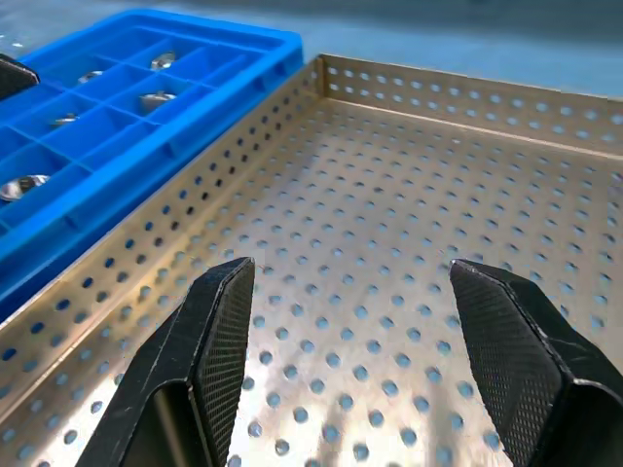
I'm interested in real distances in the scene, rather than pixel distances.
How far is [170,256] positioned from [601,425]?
22.4 centimetres

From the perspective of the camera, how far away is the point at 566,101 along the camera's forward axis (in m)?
0.252

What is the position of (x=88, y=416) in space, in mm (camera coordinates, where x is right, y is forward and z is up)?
(-104, 178, -85)

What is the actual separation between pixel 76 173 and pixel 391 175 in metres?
0.214

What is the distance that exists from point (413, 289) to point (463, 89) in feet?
0.550

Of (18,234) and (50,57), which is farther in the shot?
(50,57)

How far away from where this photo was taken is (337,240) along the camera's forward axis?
0.764 feet

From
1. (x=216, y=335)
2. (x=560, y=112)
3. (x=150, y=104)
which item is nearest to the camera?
(x=216, y=335)

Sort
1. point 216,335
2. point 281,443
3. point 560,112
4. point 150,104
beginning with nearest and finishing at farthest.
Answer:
point 216,335
point 281,443
point 560,112
point 150,104

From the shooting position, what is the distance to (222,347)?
0.071m

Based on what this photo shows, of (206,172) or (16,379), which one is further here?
(206,172)

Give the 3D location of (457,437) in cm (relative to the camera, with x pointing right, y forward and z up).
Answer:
(6.1, 15.7, -8.3)

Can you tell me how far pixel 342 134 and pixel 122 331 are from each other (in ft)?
0.683

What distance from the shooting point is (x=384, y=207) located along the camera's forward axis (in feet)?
0.809

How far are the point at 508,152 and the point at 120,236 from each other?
0.845 feet

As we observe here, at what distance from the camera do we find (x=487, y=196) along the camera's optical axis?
0.794ft

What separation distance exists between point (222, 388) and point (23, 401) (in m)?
0.177

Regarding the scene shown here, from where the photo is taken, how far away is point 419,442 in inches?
6.20

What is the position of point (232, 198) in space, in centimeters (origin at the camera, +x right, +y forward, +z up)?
(-5.3, 26.8, 2.6)

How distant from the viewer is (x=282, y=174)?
0.918ft

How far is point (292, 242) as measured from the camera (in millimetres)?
236

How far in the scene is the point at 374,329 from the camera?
0.193 metres

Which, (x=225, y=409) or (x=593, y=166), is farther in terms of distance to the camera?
(x=593, y=166)
